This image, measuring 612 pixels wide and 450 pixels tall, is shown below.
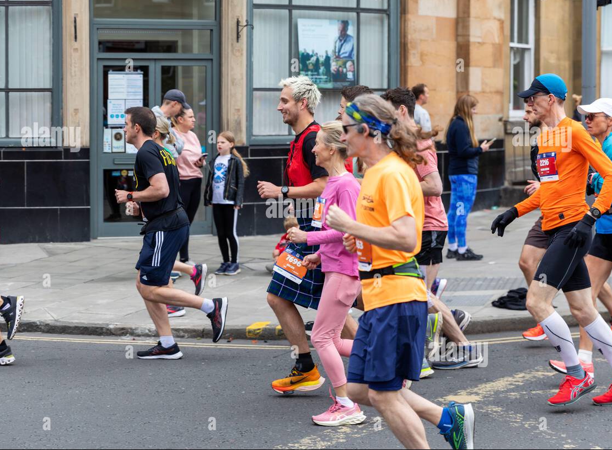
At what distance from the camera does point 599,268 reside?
7497 millimetres

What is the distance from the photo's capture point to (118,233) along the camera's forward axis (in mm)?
14191

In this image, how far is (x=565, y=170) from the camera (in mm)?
6361

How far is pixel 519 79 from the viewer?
1866 centimetres

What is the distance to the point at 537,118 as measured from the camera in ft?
21.4

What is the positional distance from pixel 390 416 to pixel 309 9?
11.0 m

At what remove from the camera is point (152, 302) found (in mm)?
7635

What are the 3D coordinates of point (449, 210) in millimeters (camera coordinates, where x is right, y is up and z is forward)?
(1772, 173, 12358)

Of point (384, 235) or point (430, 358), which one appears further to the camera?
point (430, 358)

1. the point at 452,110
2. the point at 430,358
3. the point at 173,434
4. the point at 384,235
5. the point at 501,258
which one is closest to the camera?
the point at 384,235

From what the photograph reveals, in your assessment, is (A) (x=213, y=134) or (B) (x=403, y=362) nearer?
(B) (x=403, y=362)

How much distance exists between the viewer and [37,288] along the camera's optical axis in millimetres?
10372

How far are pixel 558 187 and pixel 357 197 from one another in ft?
4.78

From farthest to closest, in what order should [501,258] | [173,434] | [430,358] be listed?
[501,258]
[430,358]
[173,434]

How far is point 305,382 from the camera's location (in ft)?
21.8

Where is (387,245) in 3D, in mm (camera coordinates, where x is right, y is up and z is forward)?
(356, -90, 4351)

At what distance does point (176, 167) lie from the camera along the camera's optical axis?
306 inches

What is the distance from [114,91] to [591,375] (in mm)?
9290

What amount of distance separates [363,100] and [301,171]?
1.94 meters

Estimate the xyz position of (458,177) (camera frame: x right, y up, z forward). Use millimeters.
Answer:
(1890, 584, 12425)

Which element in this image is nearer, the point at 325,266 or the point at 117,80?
the point at 325,266

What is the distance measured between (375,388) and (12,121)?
10.4 m

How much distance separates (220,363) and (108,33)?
7.69 metres
